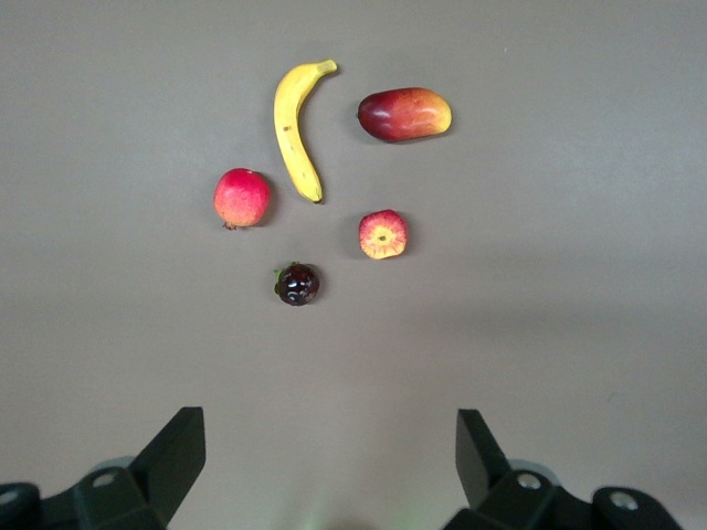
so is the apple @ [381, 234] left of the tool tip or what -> No
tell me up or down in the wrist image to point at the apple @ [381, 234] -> up
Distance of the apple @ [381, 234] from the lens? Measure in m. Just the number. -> 0.564
